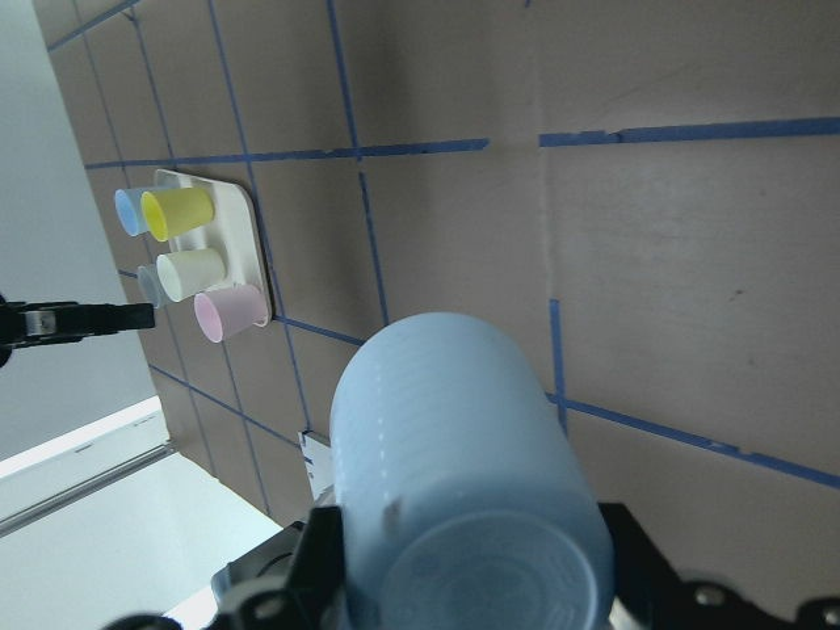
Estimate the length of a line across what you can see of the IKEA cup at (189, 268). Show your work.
Physical size ≈ 10.1 cm
Endpoints: (160, 282), (219, 256)
Apparent size = √((219 - 160)² + (282 - 256)²) = 64 px
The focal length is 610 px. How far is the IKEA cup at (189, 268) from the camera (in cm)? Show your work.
Distance = focal length · physical size / apparent size = 610 · 10.1 / 64 = 96.3 cm
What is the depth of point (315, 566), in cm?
12.5
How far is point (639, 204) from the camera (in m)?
0.452
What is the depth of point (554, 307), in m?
0.543
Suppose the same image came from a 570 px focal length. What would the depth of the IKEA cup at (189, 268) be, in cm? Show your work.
Distance = focal length · physical size / apparent size = 570 · 10.1 / 64 = 90.0 cm
